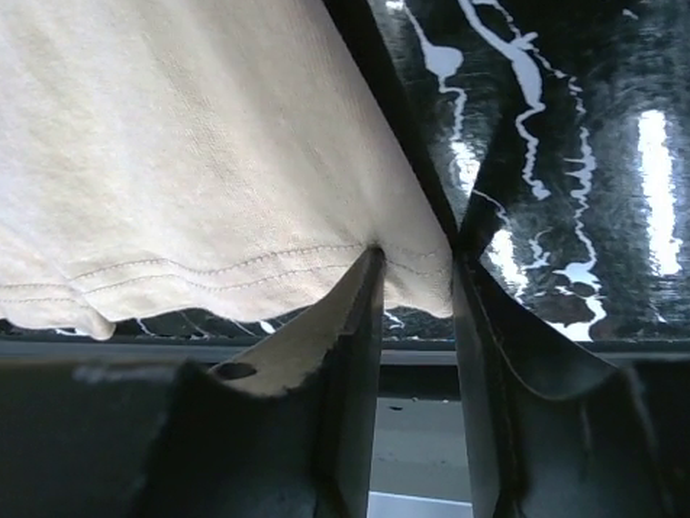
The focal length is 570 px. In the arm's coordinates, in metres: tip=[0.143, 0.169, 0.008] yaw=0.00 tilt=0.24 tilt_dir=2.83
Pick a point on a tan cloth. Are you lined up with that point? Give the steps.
Tan cloth: pixel (174, 142)
Spot straight below the gripper: (416, 263)
Gap right in the picture ≈ -0.055 m
Gap up in the picture ≈ 0.035 m
Picture right, in the arm's axes = (cos(yaw), sin(yaw)) = (cos(0.00), sin(0.00)) = (1.000, 0.000)
Picture up, in the arm's axes = (-sin(yaw), cos(yaw)) = (0.000, 1.000)
Move = gap right × picture right + gap up × picture up = -0.055 × (1.000, 0.000) + 0.035 × (0.000, 1.000) = (-0.055, 0.035) m
Target = tip + move = (0.143, 0.169) + (-0.055, 0.035) = (0.088, 0.204) m
Length of the move = √((-0.055)² + 0.035²) = 0.065 m
Lined up (within 0.02 m)? 0.065 ≥ 0.02, so no
